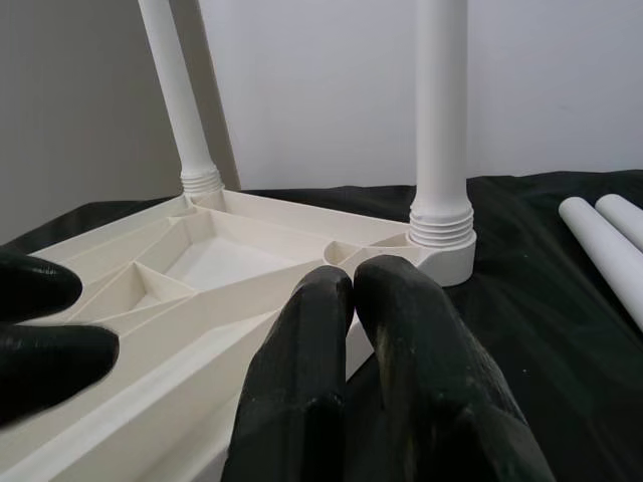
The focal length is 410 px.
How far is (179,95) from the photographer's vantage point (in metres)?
0.46

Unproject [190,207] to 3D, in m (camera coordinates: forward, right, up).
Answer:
(0.453, -0.145, 0.029)

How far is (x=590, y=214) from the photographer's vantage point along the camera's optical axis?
315mm

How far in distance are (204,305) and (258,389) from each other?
0.700 ft

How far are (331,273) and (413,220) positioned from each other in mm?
215

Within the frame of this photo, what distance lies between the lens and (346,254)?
31.6cm

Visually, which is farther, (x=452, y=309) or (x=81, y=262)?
(x=81, y=262)

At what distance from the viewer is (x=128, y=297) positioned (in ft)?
1.06

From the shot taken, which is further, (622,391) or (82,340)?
(622,391)

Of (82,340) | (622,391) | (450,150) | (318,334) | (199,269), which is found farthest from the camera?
(199,269)

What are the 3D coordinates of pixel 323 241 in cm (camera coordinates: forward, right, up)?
(33.7, 0.3, -0.6)

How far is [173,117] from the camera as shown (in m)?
0.46

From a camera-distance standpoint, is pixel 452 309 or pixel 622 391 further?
pixel 622 391

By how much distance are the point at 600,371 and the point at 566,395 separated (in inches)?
0.99

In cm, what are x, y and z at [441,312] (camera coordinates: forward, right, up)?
(7.0, 2.1, -1.4)

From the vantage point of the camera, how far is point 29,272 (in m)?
0.13

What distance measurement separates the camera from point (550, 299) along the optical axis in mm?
255

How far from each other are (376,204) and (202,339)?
0.29 metres

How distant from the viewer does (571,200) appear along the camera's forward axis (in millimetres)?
352

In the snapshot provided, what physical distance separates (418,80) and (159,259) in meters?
0.27

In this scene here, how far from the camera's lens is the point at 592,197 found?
1.251 ft

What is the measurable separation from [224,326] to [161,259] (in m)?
0.14

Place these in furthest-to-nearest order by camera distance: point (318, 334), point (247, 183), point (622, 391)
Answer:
point (247, 183) → point (622, 391) → point (318, 334)
